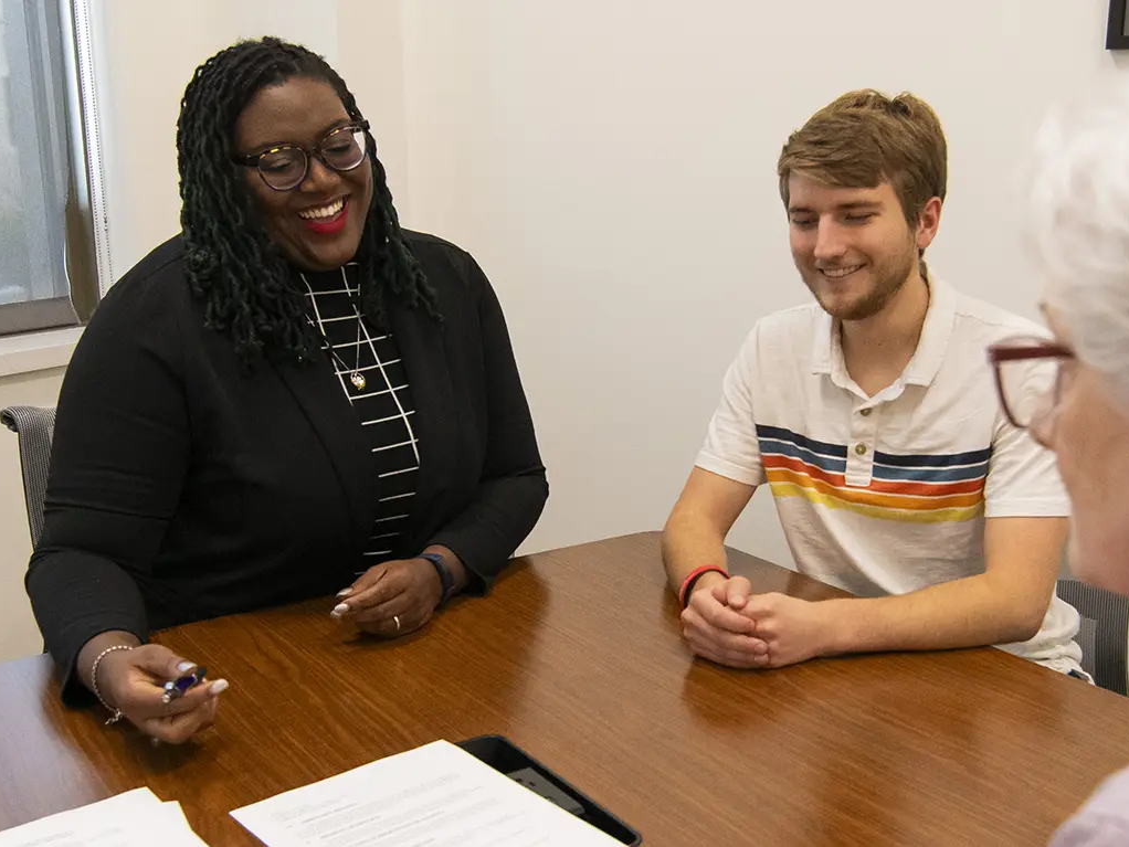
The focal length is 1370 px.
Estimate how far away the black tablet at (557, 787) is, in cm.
133.1
